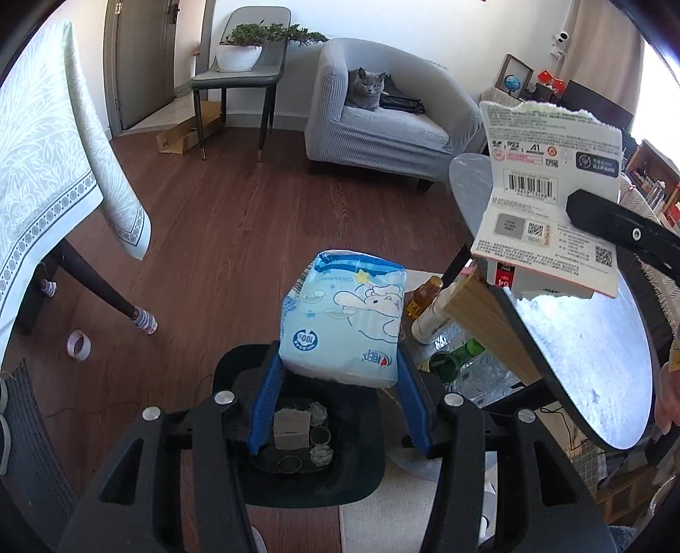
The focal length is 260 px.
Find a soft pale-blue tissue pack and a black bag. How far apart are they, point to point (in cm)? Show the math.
Soft pale-blue tissue pack: pixel (341, 314), depth ≈ 12.0 cm
Black bag: pixel (393, 98), depth ≈ 94.8 cm
Difference in the image plane ≈ 87.4 cm
Depth difference = 94.8 − 12.0 = 82.8 cm
Total distance = √(difference in the image plane² + depth difference²) = √(87.4² + 82.8²) = 120.4 cm
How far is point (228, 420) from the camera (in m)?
0.067
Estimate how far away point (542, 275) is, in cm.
8.6
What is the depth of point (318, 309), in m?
0.121
